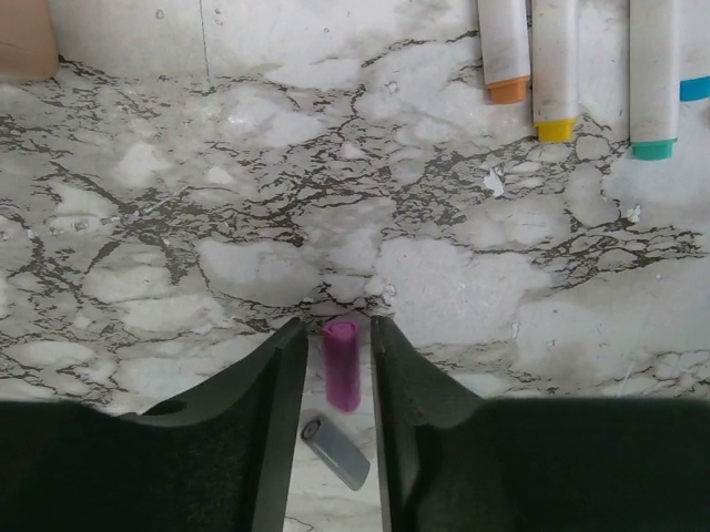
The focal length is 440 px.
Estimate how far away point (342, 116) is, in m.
0.13
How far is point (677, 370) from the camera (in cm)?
18.1
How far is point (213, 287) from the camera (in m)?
0.14
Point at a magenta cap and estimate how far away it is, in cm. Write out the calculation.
Position in the image: (341, 344)
Edges: (326, 368), (359, 366)
Size in the image = √((359 - 326)² + (368 - 366)²) = 33 px
Real size ≈ 1.2 cm
Distance from the camera = focal length × real size / size in the image = 440 × 1.2 / 33 = 16.0 cm
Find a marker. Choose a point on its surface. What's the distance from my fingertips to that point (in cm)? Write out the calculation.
Where the fingertips would meet: at (337, 326), depth ≈ 14.9 cm
Marker: at (501, 17), depth ≈ 12.1 cm
Forward = object depth - fingertip depth = 12.1 - 14.9 = -2.8 cm
Right of the fingertips ≈ 4.7 cm
Down from the fingertips ≈ -9.0 cm
Straight-line distance = √(forward² + right² + down²) = √((-2.8)² + 4.7² + (-9.0)²) = 10.5 cm
